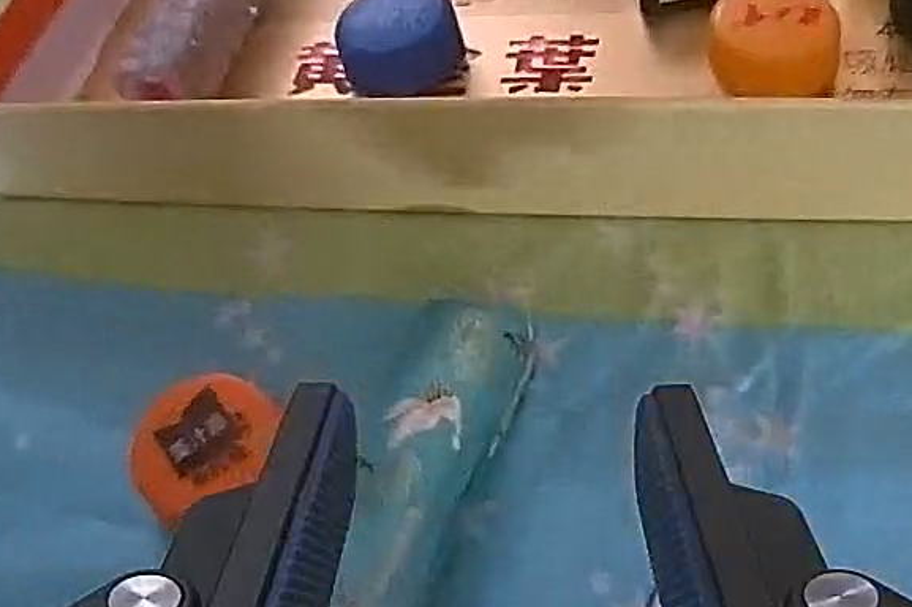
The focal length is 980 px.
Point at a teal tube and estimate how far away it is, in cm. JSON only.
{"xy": [443, 470], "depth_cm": 15.7}
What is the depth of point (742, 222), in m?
0.187
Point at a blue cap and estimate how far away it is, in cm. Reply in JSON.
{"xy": [399, 38], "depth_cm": 22.4}
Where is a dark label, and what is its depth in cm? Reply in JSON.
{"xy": [201, 441], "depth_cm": 16.0}
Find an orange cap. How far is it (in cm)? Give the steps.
Position in the image: (775, 43)
Edges: (710, 36), (841, 36)
Size in the image = 841 − 710 = 131 px
True size ≈ 2.9 cm
Depth = focal length × true size ÷ size in the image = 980 × 2.9 ÷ 131 = 21.7 cm
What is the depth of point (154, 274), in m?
0.203
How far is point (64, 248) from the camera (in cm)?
21.2
